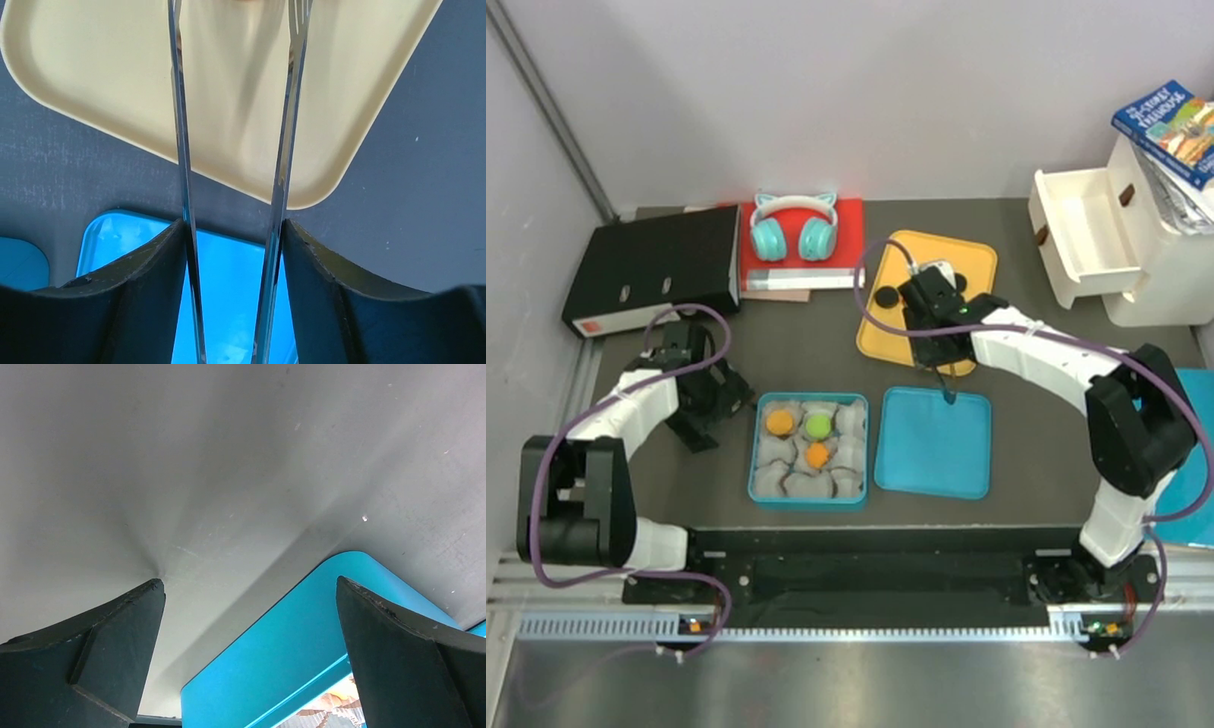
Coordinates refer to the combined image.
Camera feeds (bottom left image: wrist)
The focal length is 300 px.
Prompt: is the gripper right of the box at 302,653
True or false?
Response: false

